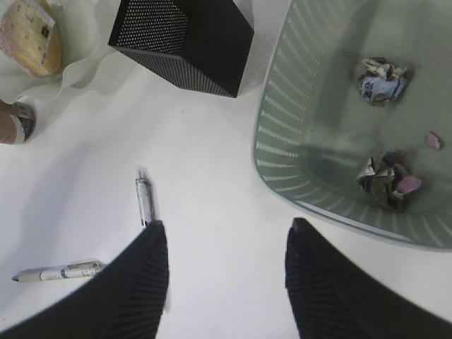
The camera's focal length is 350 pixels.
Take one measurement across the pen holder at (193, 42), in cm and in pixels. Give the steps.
Actual span ≈ 12.9 cm
Edges: (113, 27), (248, 51)
Span in pixels = √((248 − 113)² + (51 − 27)²) = 137 px
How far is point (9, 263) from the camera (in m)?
0.45
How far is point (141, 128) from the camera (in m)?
0.39
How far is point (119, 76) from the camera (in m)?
0.41
